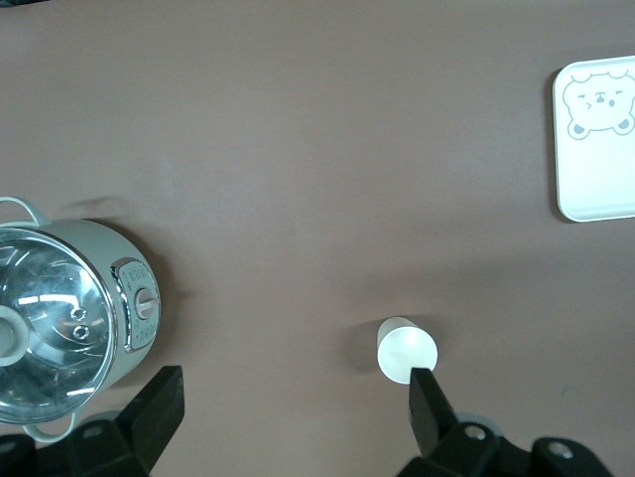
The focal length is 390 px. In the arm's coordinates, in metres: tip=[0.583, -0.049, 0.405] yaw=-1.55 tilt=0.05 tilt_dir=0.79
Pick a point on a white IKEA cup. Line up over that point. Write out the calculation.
White IKEA cup: at (407, 348)
Where the gripper would land: (323, 269)
Error right in the image ≈ 0.110 m
Error up in the image ≈ -0.094 m
Image right, in the arm's axes = (cos(yaw), sin(yaw)) = (cos(-1.55), sin(-1.55)) = (0.021, -1.000)
Image up, in the arm's axes = (-sin(yaw), cos(yaw)) = (1.000, 0.021)
Move = error right · image right + error up · image up = 0.110 · (0.021, -1.000) + (-0.094) · (1.000, 0.021) = (-0.092, -0.112) m
Goal = tip + move = (0.583, -0.049) + (-0.092, -0.112) = (0.491, -0.161) m
Length of the move = √((-0.092)² + (-0.112)²) = 0.145 m
Lined up before the move (within 0.02 m)? 0.145 ≥ 0.02, so no
